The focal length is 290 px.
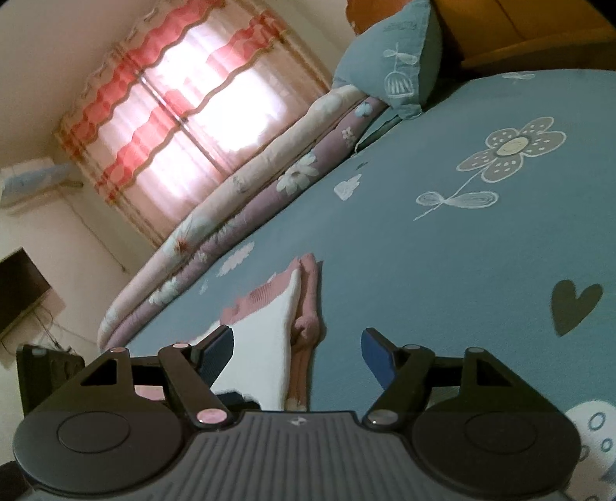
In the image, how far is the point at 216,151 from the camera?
2263mm

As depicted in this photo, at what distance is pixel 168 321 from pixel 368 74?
39.47 inches

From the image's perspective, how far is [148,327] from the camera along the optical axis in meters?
1.035

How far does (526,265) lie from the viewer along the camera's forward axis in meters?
0.165

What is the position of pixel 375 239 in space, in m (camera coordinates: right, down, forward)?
(0.084, -0.015, 0.356)

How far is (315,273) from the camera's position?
1.211 feet

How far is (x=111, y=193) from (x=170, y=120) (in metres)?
0.957

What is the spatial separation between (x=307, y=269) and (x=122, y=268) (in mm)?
2715

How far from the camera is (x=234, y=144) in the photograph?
7.409ft

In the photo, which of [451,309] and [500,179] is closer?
[451,309]

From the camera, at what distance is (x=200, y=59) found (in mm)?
1945

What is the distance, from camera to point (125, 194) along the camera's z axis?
2.374 metres

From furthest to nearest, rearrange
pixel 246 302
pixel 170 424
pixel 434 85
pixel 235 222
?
pixel 235 222 > pixel 434 85 > pixel 246 302 > pixel 170 424

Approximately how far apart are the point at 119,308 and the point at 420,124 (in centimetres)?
140.4

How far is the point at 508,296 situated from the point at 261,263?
20.23 inches

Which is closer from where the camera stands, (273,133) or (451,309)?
(451,309)

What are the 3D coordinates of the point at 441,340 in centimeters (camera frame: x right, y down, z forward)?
(9.1, 5.9, 17.6)

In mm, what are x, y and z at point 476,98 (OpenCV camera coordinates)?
(366, -333, 493)

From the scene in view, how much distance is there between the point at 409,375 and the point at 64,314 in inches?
94.49

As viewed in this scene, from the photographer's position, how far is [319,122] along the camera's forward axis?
0.889 m

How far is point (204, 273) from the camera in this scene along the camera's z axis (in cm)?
105.6

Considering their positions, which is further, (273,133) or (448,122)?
(273,133)

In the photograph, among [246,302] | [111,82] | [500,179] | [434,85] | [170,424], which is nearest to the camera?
[170,424]
